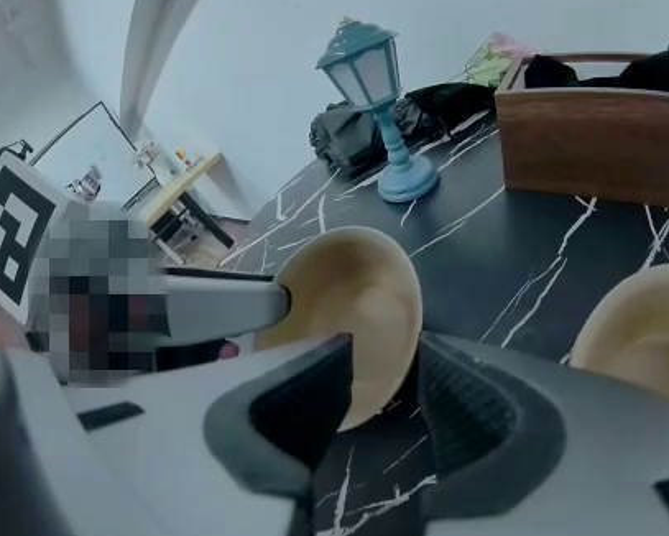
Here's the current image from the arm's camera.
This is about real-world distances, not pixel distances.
Query: Judging from the image, how far is the point at (339, 176) from the point at (326, 55)? A rough figure will do.
Result: 21 cm
Query: Measure the point at (489, 203) to the point at (419, 229), straight line. A rough figure will do.
Result: 7 cm
Query: The point at (211, 142): less than 60 cm from camera?
Result: no
